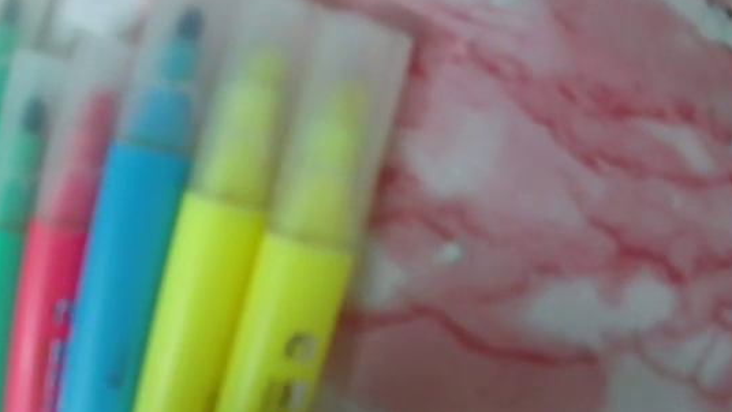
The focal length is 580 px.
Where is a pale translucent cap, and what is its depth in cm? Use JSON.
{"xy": [100, 67], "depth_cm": 10.4}
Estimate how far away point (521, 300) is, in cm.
9.0
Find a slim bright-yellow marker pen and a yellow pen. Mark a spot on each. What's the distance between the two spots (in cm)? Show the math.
Slim bright-yellow marker pen: at (342, 123), depth ~ 8.9 cm
Yellow pen: at (220, 220), depth ~ 9.0 cm
Gap in the image plane ~ 2.5 cm
Depth gap = 9.0 - 8.9 = 0.1 cm
Straight-line distance = sqrt(gap in the image plane**2 + depth gap**2) = sqrt(2.5**2 + 0.1**2) = 2.5 cm
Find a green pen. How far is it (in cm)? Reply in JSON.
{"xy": [19, 145], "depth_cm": 10.5}
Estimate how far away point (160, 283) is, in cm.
9.7
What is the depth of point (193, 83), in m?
0.095
